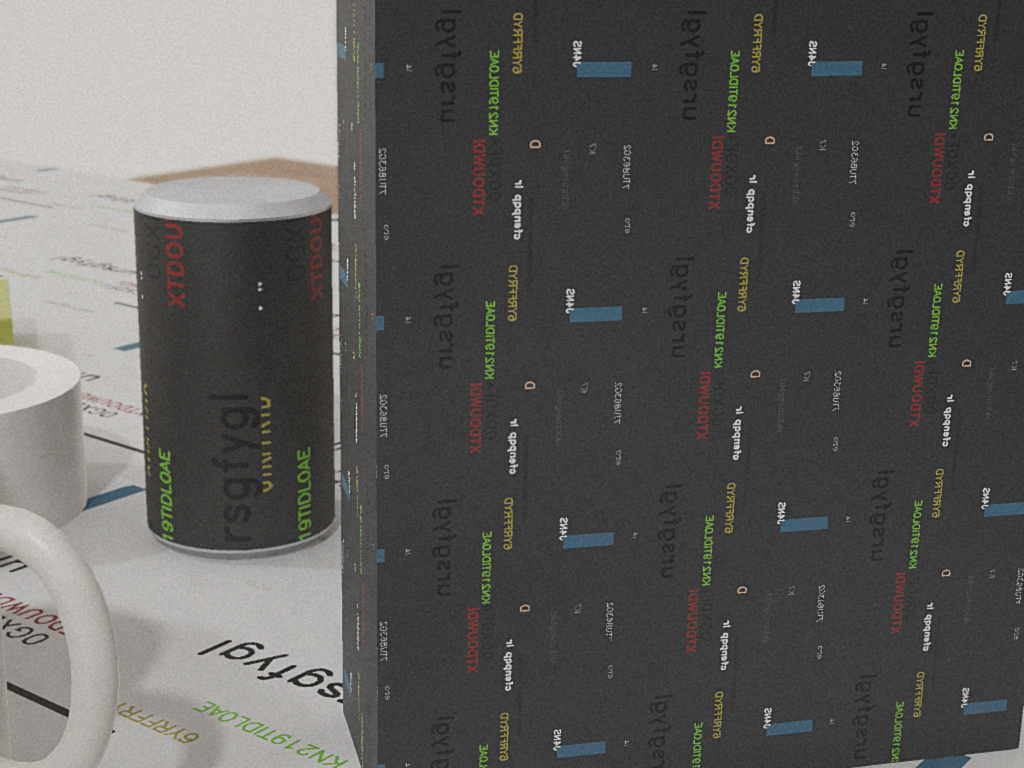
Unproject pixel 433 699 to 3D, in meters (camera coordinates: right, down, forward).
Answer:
(-0.019, 0.076, 0.401)

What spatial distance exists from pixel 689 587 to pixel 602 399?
5.5 cm

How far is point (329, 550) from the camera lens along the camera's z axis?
0.577 m

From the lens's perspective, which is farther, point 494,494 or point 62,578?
point 494,494

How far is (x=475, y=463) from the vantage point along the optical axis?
0.387 m

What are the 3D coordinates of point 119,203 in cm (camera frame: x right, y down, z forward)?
(-28.9, -13.3, 122.6)

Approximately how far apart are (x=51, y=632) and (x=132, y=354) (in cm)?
32.8

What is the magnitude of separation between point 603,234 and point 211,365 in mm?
205

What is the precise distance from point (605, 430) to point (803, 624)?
77mm

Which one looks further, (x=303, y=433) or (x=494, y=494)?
(x=303, y=433)

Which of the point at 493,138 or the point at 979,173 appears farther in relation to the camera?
the point at 979,173

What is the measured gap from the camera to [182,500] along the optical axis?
1.838 feet

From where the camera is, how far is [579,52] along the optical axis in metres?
0.366

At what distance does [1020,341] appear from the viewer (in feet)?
1.356

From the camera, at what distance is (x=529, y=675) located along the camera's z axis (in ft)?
1.331

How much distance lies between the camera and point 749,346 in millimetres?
396

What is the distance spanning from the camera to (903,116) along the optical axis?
1.277ft
